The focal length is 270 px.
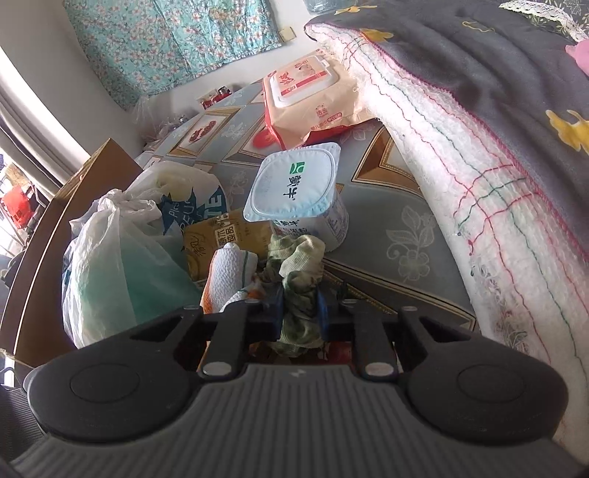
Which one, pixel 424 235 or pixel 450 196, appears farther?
pixel 424 235

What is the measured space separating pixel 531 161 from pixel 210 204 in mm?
269

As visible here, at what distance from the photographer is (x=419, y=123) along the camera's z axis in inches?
6.87

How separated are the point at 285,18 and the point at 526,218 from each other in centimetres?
180.2

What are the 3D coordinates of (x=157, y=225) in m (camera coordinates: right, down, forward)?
(-0.122, 0.003, 0.215)

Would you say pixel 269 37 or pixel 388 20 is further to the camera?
pixel 269 37

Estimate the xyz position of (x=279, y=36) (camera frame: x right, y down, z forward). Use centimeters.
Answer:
(-12.5, -118.1, 146.3)

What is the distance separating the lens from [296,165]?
187mm

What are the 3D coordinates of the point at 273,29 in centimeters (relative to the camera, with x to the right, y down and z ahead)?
(-16.2, -120.3, 141.1)

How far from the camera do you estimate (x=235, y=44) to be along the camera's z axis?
1.476 m

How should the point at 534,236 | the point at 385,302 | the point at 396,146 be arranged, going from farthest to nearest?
the point at 396,146, the point at 385,302, the point at 534,236

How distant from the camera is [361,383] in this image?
0.050 m

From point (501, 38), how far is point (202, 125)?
20.63 inches

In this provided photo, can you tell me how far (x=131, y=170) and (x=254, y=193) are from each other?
1.147 ft

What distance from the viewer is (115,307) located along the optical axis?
16.4 centimetres

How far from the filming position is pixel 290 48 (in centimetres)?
153.9

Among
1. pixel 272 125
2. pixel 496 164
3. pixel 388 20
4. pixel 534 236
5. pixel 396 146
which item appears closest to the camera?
pixel 534 236

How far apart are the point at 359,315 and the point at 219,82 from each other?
1964 millimetres

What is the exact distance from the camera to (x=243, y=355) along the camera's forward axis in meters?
0.062

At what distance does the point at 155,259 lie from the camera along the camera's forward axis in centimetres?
19.7

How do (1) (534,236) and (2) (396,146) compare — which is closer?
(1) (534,236)

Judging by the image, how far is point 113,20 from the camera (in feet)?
3.710

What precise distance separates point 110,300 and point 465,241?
237 mm
